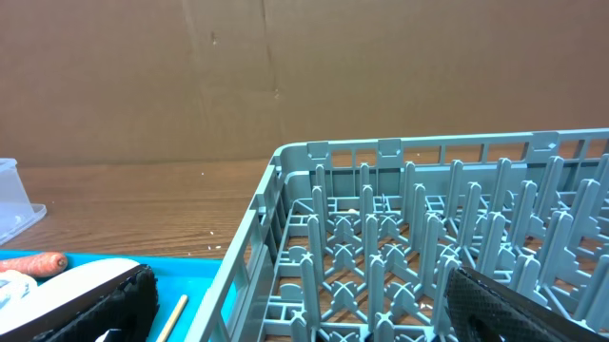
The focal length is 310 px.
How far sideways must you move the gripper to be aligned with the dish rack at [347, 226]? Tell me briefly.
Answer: 5.3cm to the right, roughly.
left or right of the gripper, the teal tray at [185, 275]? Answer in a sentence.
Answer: For the teal tray, it's left.
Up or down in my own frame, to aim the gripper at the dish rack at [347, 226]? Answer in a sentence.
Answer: The gripper should go down.
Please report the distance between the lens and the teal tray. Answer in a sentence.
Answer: The depth is 35.6cm.
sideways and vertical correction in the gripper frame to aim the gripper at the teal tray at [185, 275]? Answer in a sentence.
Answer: You'd move 13.6cm to the left and 18.8cm down.
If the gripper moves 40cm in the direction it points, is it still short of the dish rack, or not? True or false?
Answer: False
